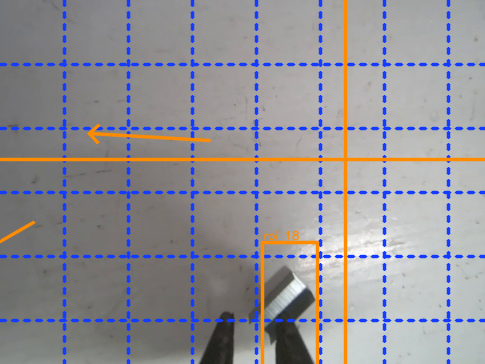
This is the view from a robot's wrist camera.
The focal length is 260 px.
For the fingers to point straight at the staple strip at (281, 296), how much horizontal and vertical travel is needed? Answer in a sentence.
To center the staple strip at (281, 296) on the tool axis, the gripper moves 12 mm right and 0 mm up.
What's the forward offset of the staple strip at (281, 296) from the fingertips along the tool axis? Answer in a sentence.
Measured along the approach axis, the fingertips are short of the staple strip at (281, 296) by 12 mm.
